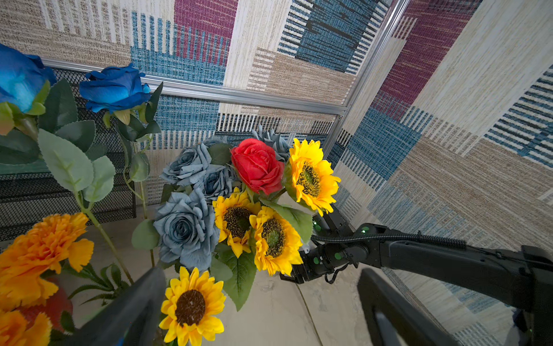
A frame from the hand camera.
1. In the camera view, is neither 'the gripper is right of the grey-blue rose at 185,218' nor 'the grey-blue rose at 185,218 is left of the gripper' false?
Yes
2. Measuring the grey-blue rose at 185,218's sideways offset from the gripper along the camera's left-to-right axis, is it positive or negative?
Negative
